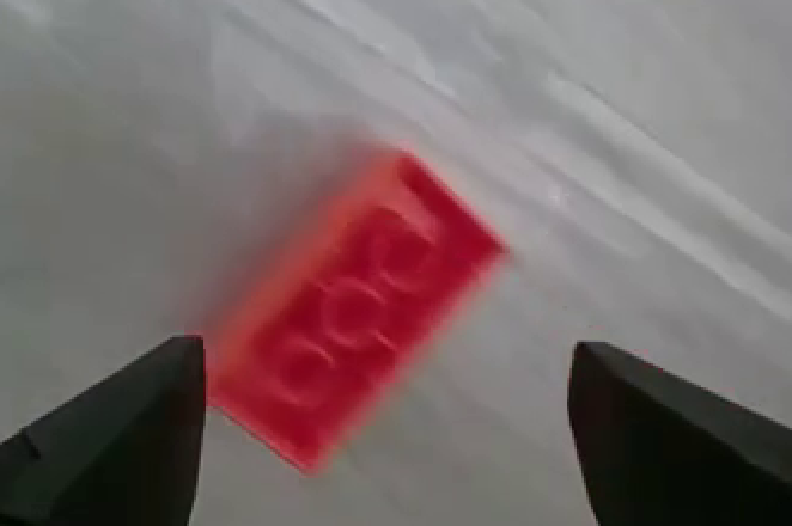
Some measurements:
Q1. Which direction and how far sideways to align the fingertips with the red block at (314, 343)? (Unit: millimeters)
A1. 12 millimeters to the left

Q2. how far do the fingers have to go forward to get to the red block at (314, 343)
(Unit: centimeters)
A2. 4.3 centimeters

